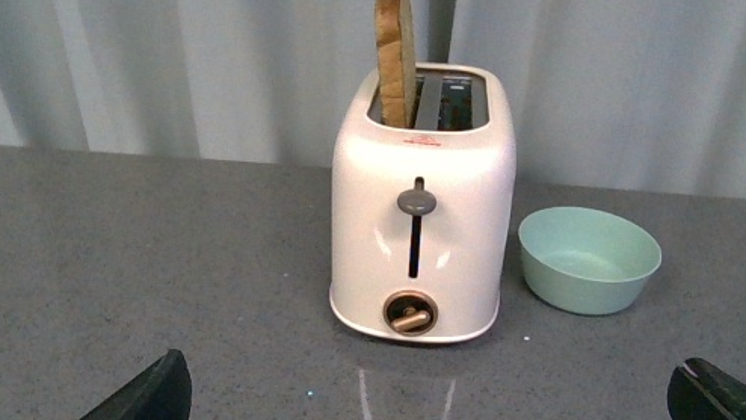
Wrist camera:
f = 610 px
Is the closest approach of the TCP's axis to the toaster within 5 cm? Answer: No.
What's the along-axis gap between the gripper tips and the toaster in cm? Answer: About 26.5 cm.
